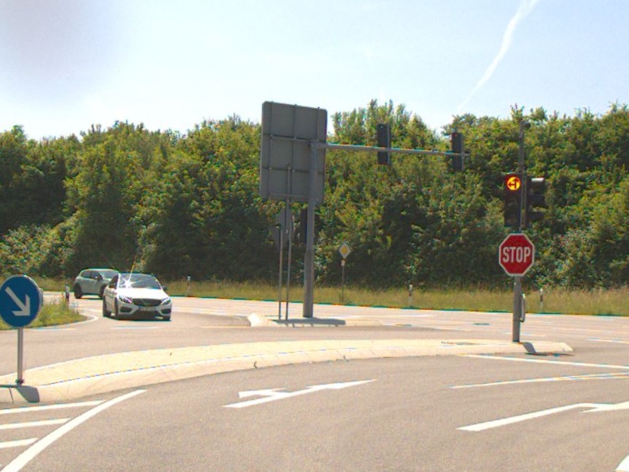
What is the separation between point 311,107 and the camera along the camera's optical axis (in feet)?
139

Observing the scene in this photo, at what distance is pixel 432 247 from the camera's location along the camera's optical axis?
7435 cm

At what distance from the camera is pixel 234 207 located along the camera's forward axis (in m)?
78.8

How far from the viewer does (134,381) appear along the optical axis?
16.7m

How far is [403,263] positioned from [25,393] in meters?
60.4

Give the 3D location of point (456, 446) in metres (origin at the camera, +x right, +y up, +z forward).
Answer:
(1.21, -1.73, 11.03)

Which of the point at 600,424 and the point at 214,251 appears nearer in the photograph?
the point at 600,424

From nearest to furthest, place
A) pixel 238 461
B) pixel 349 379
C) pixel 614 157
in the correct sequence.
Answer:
pixel 238 461 < pixel 349 379 < pixel 614 157

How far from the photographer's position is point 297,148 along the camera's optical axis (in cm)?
4203

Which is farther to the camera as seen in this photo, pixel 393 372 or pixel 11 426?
pixel 393 372

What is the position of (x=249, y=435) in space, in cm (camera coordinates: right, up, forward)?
(-58, -172, 1151)

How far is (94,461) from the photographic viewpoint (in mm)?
9736

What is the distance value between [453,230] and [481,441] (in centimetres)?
6376

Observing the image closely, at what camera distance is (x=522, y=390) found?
55.6 ft

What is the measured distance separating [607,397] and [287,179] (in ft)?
85.9

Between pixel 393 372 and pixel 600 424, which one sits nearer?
pixel 600 424

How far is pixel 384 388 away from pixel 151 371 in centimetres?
316

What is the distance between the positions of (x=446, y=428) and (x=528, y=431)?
0.78 metres

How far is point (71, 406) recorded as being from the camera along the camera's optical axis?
13.9 metres

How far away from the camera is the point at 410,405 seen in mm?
14314

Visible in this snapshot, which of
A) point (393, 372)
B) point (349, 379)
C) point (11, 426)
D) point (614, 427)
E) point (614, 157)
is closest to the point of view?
point (11, 426)

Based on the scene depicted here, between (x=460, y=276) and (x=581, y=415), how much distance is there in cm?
5966

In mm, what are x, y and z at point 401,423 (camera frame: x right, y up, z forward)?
(862, -1763, 12714)
